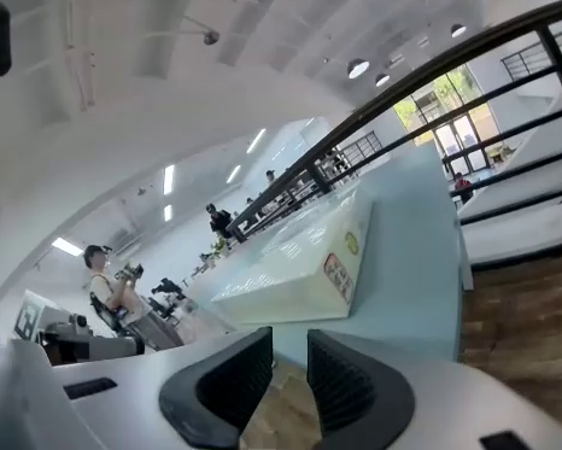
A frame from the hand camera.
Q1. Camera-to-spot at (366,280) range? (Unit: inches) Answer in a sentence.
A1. The distance from the camera to the spot at (366,280) is 7.8 in.

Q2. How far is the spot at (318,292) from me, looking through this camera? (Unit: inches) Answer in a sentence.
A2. The distance from the camera to the spot at (318,292) is 6.0 in.

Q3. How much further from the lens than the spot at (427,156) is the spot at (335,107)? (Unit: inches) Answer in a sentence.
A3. From the viewpoint, the spot at (335,107) is farther than the spot at (427,156) by approximately 179.1 in.

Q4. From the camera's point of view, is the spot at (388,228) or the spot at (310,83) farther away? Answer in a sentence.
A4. Of the spot at (310,83) and the spot at (388,228), the camera is farther from the spot at (310,83).

